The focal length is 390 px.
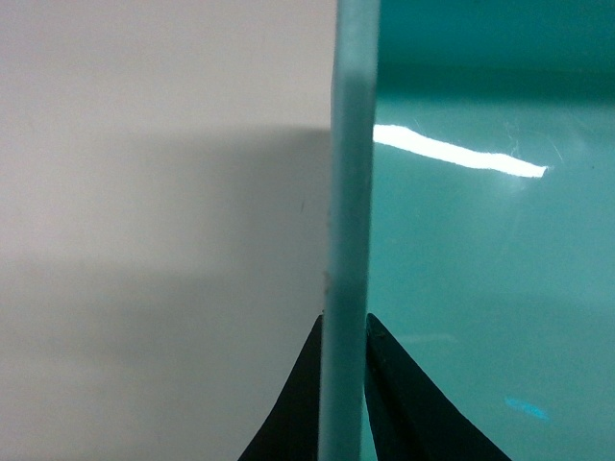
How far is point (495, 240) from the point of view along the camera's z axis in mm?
146

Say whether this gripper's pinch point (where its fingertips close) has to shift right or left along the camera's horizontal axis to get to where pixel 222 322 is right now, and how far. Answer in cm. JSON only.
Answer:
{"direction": "left", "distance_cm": 5.1}

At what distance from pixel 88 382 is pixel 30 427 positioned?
0.103 feet

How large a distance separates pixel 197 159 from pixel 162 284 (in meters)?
0.06

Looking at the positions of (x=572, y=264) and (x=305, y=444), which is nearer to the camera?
(x=305, y=444)

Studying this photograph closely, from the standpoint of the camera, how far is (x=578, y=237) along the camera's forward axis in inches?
5.87

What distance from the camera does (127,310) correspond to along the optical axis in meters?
0.17

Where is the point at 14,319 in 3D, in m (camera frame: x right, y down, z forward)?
(-0.131, 0.035, 0.169)

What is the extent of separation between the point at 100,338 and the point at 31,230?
0.06 metres

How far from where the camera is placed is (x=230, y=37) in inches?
7.25

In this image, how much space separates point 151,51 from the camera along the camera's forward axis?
7.16 inches

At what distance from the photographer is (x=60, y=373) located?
0.17 m

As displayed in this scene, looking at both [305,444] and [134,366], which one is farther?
[134,366]

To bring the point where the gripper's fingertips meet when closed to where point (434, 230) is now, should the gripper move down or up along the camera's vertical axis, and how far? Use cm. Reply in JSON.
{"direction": "up", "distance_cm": 2.6}

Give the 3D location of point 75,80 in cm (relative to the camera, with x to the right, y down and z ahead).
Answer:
(-11.1, -7.4, 17.9)

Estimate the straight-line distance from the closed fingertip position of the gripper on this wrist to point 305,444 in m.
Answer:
0.04

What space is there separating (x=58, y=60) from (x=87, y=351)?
134 mm

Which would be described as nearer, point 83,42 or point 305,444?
point 305,444

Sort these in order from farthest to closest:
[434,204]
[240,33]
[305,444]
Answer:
[240,33] → [434,204] → [305,444]

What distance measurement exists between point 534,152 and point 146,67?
0.565 ft

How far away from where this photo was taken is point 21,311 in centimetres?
17.0

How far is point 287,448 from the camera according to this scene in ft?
0.20

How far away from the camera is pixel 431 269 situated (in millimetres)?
145

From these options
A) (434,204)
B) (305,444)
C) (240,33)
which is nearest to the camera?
(305,444)

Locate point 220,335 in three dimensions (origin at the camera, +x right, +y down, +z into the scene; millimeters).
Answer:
(-43, 43, 175)

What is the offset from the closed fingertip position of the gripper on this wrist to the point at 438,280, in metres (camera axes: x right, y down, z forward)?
(0.037, -0.007, 0.045)

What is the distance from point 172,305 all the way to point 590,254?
0.17 metres
